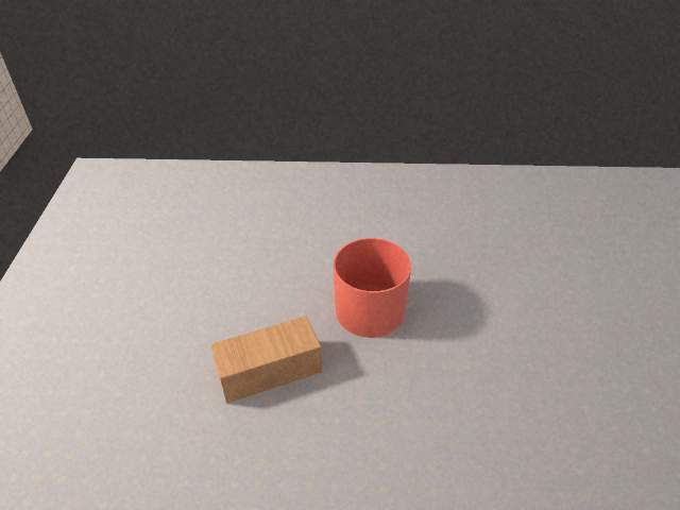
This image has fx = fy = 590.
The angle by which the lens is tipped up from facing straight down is 46 deg.
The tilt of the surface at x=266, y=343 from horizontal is 0 deg.
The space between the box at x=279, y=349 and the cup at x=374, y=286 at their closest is 4.9 cm.
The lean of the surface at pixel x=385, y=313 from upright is 1 deg.
